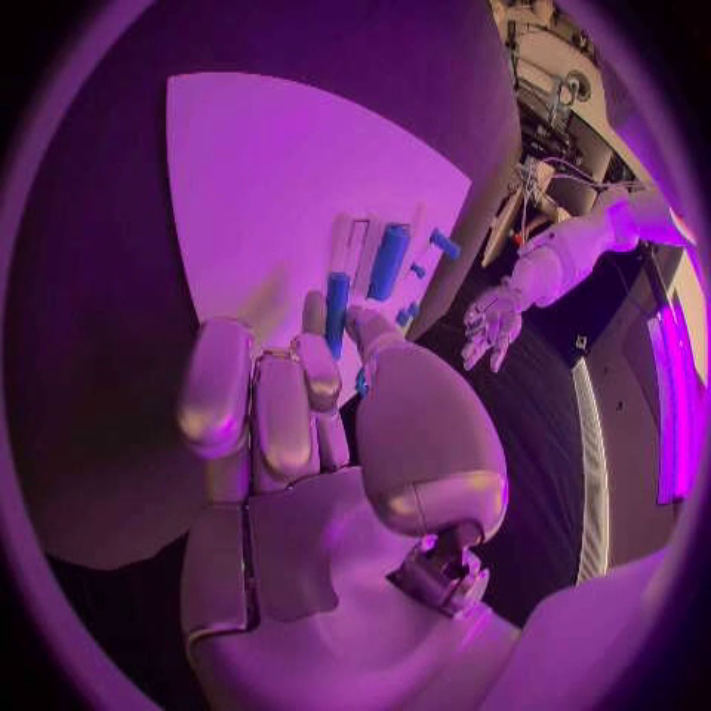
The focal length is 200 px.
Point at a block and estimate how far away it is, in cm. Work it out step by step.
Position in the image: (390, 259)
Edges: (376, 257), (402, 266)
Span in pixels = sqrt((402 - 376)**2 + (266 - 257)**2) = 28 px
Real span ~ 2.5 cm
Distance = focal length * real span / span in pixels = 200 * 2.5 / 28 = 17.9 cm
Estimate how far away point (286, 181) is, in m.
0.096
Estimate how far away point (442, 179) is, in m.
0.198
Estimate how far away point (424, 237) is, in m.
0.244
